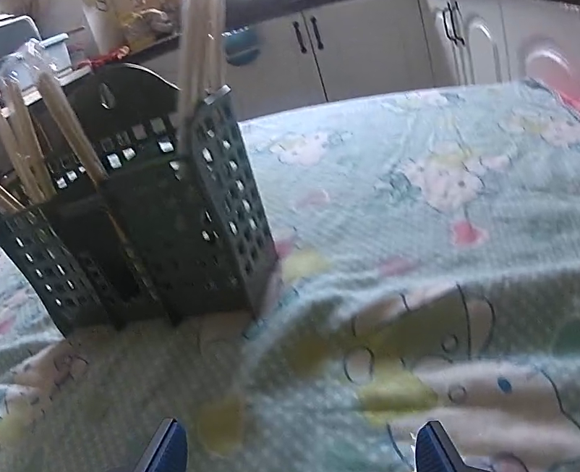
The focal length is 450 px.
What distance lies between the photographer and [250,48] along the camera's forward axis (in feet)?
4.931

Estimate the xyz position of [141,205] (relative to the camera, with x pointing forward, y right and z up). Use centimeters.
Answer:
(23.7, -8.2, 1.9)

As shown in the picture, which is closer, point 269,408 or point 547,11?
point 269,408

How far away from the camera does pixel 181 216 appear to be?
0.778 feet

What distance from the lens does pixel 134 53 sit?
62.88 inches

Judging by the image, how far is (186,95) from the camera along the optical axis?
21.3 cm

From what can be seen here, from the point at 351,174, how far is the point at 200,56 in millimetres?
213

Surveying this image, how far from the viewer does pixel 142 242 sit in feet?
0.827

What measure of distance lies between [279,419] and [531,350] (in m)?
0.122

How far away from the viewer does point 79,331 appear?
30.5 centimetres

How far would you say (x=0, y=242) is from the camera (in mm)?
274

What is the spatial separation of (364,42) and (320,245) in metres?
1.425

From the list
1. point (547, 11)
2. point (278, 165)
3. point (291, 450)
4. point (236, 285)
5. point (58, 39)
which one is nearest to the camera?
point (291, 450)

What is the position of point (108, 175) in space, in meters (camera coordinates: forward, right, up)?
(0.233, -0.101, 0.037)

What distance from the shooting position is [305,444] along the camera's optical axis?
0.570 ft

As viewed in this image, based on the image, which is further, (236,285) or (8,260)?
(8,260)

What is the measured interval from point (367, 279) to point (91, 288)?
0.183m

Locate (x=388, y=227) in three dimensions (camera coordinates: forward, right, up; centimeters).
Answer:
(30.3, 6.8, 0.7)

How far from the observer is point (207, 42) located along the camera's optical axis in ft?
0.680

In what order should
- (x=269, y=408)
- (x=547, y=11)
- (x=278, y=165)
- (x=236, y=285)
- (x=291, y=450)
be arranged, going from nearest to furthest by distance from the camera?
(x=291, y=450)
(x=269, y=408)
(x=236, y=285)
(x=278, y=165)
(x=547, y=11)

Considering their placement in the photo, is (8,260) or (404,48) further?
(404,48)

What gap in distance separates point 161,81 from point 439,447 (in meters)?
0.262

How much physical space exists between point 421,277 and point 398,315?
0.126 ft
